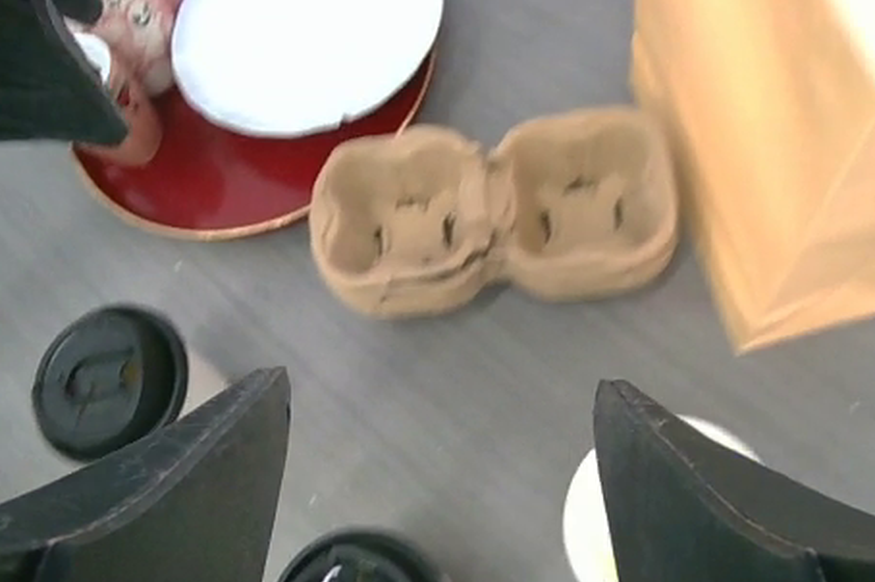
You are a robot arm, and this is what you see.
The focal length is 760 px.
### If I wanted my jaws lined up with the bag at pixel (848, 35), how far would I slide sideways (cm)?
Best guess: 12.1 centimeters to the right.

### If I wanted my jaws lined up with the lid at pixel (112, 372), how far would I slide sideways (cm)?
Best guess: 17.6 centimeters to the left.

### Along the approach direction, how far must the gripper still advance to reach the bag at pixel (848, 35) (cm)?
Something like 12.4 centimeters.

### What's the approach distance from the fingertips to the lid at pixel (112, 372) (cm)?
Around 14.2 centimeters forward.

